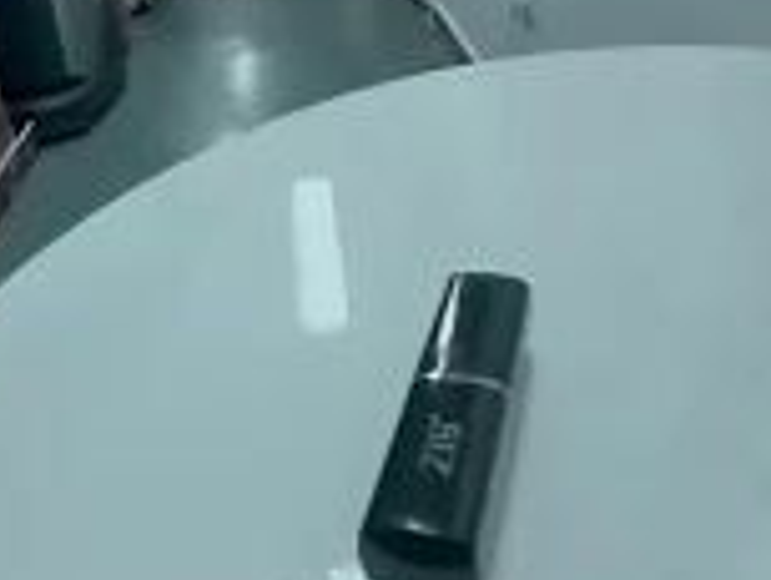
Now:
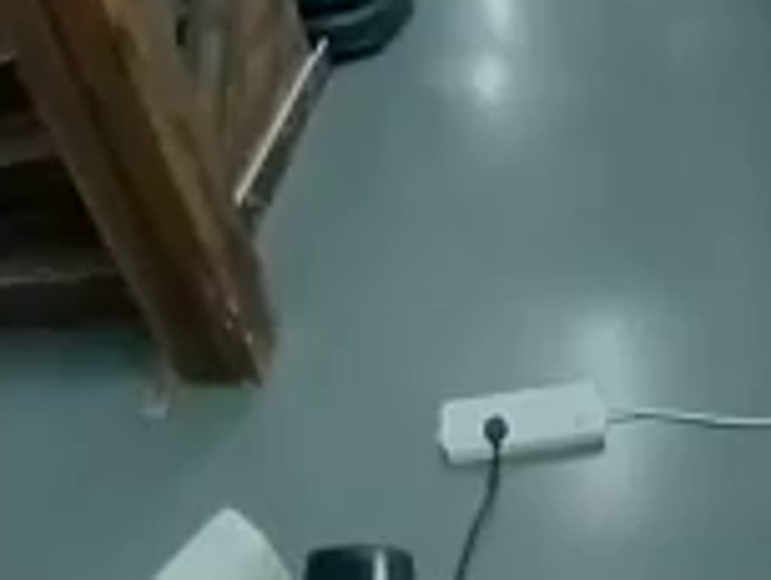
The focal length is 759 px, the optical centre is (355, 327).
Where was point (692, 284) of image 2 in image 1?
hidden
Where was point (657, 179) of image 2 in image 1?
hidden
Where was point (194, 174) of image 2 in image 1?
out of view
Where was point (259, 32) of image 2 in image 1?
out of view
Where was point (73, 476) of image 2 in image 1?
out of view
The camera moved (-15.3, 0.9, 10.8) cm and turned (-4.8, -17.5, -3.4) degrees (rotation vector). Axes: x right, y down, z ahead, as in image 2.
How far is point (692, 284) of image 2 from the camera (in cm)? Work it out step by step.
Match in image 1: hidden, so can't triangulate
Depth by eye ≈ 118.8 cm
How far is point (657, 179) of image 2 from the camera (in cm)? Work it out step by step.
Match in image 1: hidden, so can't triangulate
Depth by eye ≈ 143.6 cm
